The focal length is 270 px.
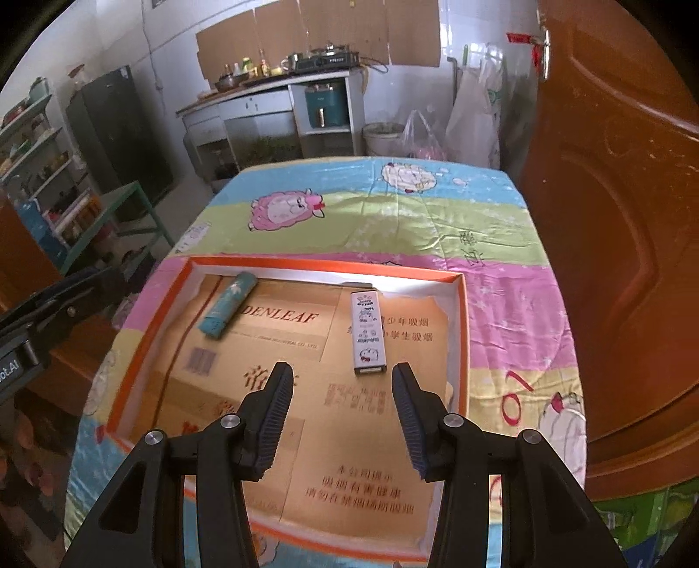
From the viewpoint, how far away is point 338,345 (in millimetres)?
226

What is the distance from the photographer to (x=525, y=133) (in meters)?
0.902

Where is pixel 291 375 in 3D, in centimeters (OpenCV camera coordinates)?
(-2.4, 3.4, 11.7)

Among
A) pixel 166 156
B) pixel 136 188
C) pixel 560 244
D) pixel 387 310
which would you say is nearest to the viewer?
pixel 387 310

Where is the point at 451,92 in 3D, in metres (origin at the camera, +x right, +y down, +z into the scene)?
(0.695, -1.350, 1.271)

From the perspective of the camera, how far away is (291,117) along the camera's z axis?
4.888 ft

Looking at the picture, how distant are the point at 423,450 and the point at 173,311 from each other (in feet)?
0.961

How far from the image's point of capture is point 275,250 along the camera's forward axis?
0.319 meters

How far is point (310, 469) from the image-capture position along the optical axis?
16.8cm

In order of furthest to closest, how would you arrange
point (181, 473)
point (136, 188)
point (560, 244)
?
point (136, 188), point (560, 244), point (181, 473)

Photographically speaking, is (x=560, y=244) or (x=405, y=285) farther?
(x=560, y=244)

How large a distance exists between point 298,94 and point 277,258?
1473 mm

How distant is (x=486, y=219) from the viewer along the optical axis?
31.5 cm

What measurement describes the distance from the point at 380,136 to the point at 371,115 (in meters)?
0.331

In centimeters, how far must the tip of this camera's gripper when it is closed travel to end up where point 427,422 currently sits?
5.8

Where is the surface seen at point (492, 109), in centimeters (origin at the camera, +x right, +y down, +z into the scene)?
(64.2, -83.1, 82.5)

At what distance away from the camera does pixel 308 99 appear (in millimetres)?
1254

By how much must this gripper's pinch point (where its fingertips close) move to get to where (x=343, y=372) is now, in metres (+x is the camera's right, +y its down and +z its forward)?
(-0.002, 0.022, 0.081)

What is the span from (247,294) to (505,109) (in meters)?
1.426

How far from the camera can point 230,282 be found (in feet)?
0.926

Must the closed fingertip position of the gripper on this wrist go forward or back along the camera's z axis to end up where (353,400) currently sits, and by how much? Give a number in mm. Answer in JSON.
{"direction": "forward", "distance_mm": 66}

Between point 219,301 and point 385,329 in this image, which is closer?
point 385,329

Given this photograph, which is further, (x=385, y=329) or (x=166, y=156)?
(x=166, y=156)

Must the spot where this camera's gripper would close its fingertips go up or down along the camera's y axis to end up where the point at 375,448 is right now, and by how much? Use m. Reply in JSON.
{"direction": "down", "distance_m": 0.071}

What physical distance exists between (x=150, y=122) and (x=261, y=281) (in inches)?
108.74

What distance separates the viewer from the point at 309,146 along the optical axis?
147.3cm

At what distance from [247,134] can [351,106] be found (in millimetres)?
826
